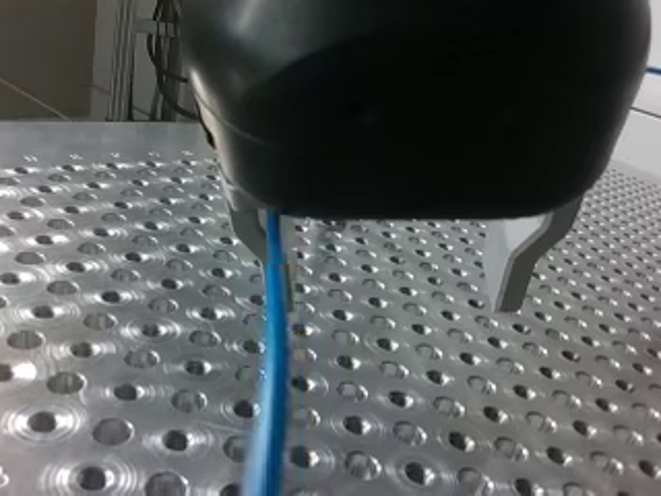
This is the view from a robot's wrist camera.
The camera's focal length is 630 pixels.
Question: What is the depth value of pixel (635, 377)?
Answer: ~22.0 cm

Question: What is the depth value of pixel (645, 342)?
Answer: ~25.0 cm

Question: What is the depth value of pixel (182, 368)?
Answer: ~16.4 cm

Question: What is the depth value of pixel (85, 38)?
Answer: ~248.3 cm

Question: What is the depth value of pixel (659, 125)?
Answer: ~102.8 cm

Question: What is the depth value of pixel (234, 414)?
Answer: ~15.2 cm

